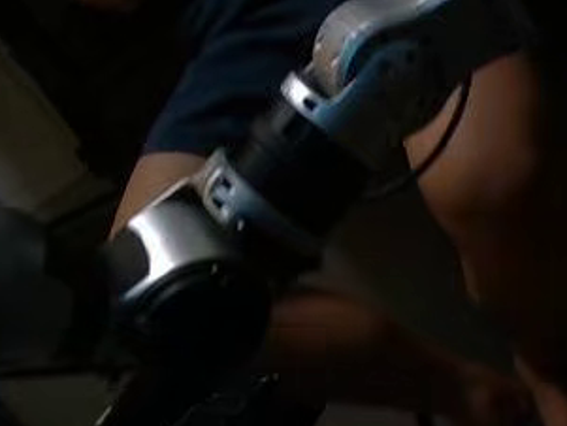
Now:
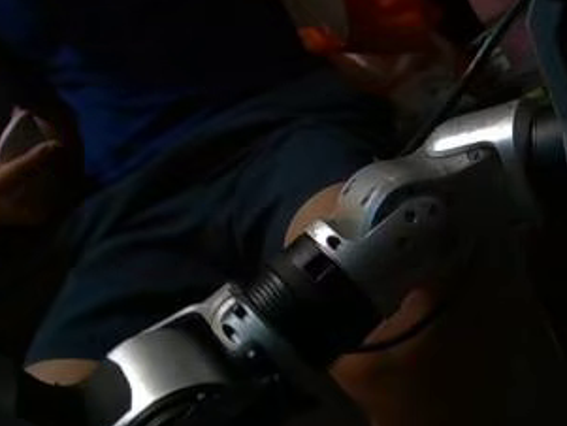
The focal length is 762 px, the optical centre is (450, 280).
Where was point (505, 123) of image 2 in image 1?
moved
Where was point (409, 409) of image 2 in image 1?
[500, 253]
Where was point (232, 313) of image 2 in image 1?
moved
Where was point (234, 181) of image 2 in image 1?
out of view
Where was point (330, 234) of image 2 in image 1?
moved
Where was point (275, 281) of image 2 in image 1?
moved
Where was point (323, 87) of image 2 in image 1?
out of view
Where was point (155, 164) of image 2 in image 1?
out of view
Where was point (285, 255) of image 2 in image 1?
moved
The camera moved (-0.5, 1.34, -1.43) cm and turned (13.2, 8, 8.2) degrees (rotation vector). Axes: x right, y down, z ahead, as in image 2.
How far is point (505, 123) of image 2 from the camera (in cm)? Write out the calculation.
Match in image 1: it moved, so can't triangulate
Depth ≈ 34.2 cm
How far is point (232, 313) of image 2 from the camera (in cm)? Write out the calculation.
Match in image 1: it moved, so can't triangulate
Depth ≈ 32.8 cm
